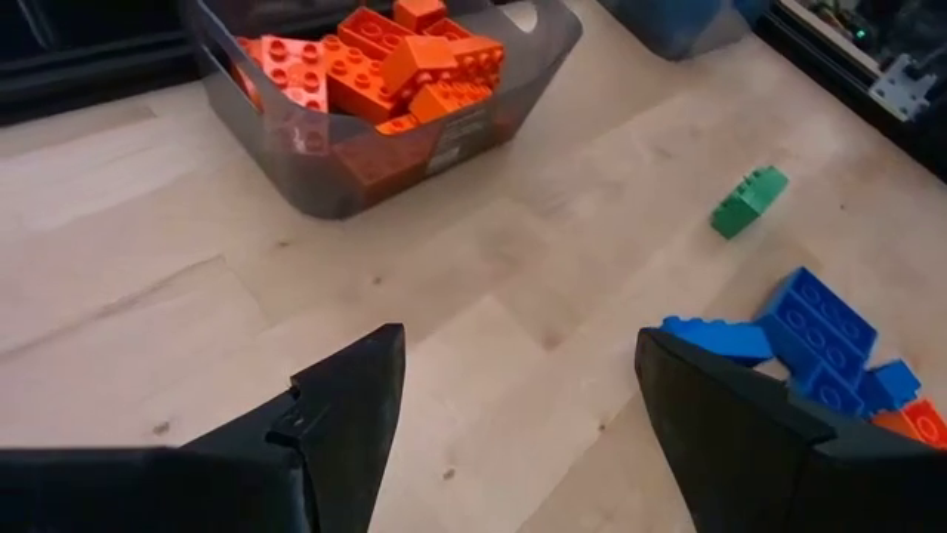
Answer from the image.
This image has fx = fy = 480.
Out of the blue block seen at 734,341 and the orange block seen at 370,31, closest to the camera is the blue block.
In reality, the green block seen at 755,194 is 2.6cm wide.
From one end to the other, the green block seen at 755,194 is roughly 6.7cm.
